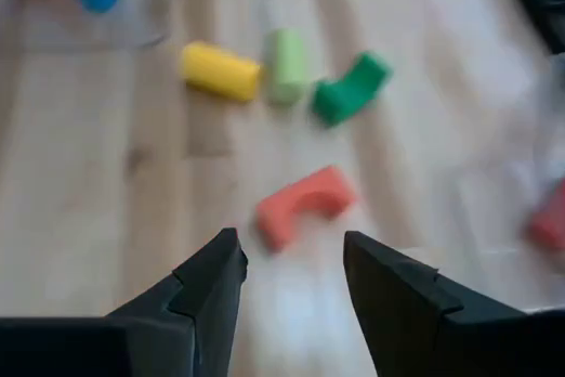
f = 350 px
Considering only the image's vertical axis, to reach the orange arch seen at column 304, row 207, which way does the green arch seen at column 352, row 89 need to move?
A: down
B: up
A
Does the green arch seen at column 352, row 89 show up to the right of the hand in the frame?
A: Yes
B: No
A
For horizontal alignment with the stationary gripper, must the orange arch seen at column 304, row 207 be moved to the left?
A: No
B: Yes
B
